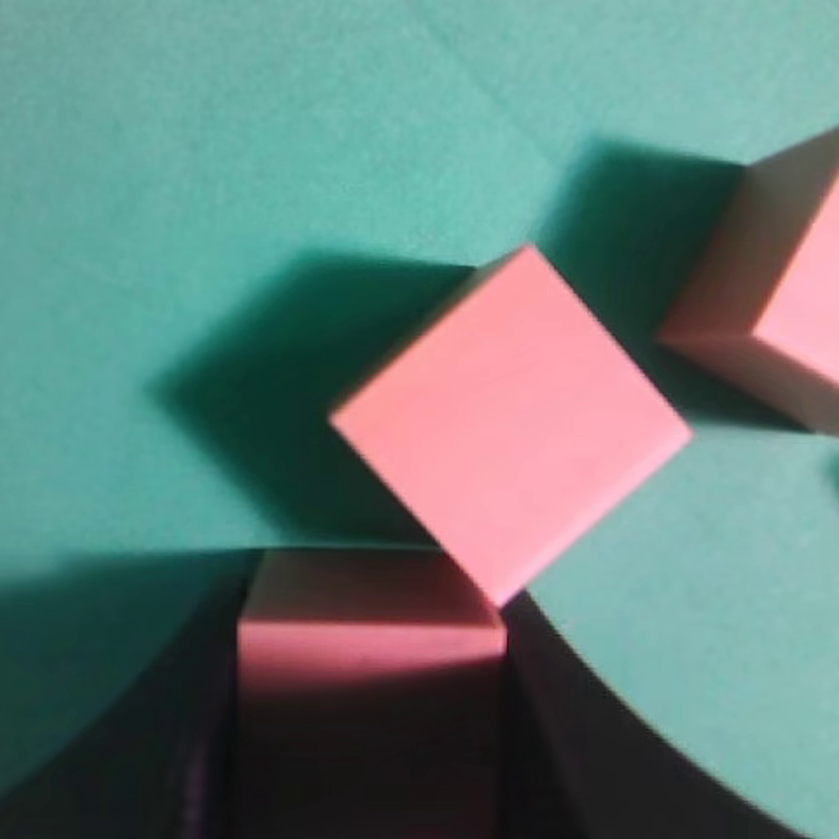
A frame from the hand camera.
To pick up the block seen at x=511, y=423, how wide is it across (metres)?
0.030 metres.
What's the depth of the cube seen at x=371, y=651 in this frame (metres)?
0.096 metres.
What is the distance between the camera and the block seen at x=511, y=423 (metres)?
0.096 metres.
